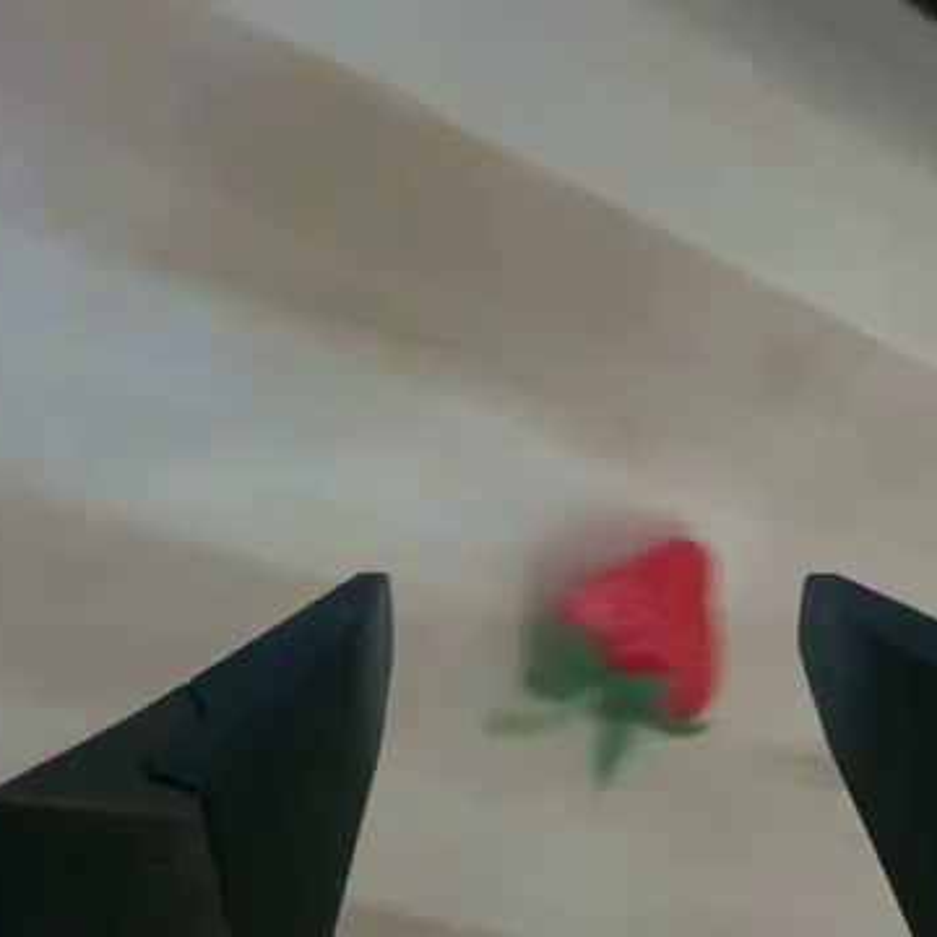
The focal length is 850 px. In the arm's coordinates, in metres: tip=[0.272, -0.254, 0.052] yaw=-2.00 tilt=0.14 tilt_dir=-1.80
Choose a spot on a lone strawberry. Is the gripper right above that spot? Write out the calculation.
Lone strawberry: pixel (636, 633)
Spot straight below the gripper: (558, 467)
Offset right in the image ~ 0.012 m
Offset up in the image ~ -0.027 m
Image right, in the arm's axes = (cos(yaw), sin(yaw)) = (cos(-2.00), sin(-2.00)) = (-0.416, -0.909)
Image up, in the arm's axes = (-sin(yaw), cos(yaw)) = (0.909, -0.416)
Move = offset right * image right + offset up * image up = 0.012 * (-0.416, -0.909) + (-0.027) * (0.909, -0.416) = (-0.030, 0.000) m
New position = tip + move = (0.272, -0.254) + (-0.030, 0.000) = (0.242, -0.254) m
Distance to move = sqrt((-0.030)**2 + 0.000**2) = 0.030 m
Lined up (within 0.02 m)? 0.030 >= 0.02, so no
